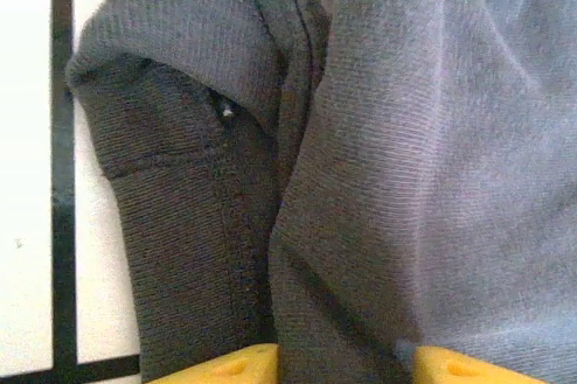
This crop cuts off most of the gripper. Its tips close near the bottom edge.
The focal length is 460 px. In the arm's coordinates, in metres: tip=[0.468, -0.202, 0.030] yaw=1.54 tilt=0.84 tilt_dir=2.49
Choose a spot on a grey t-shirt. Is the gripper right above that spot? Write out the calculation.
Grey t-shirt: at (459, 151)
Spot straight below the gripper: (344, 367)
Error right in the picture ≈ 0.033 m
Error up in the picture ≈ 0.051 m
Picture right, in the arm's axes = (cos(yaw), sin(yaw)) = (cos(1.54), sin(1.54)) = (0.031, 1.000)
Picture up, in the arm's axes = (-sin(yaw), cos(yaw)) = (-1.000, 0.031)
Move = error right × picture right + error up × picture up = 0.033 × (0.031, 1.000) + 0.051 × (-1.000, 0.031) = (-0.050, 0.035) m
Target = tip + move = (0.468, -0.202) + (-0.050, 0.035) = (0.418, -0.167) m
Distance to move = √((-0.050)² + 0.035²) = 0.061 m
Lined up (within 0.02 m)? 0.061 ≥ 0.02, so no
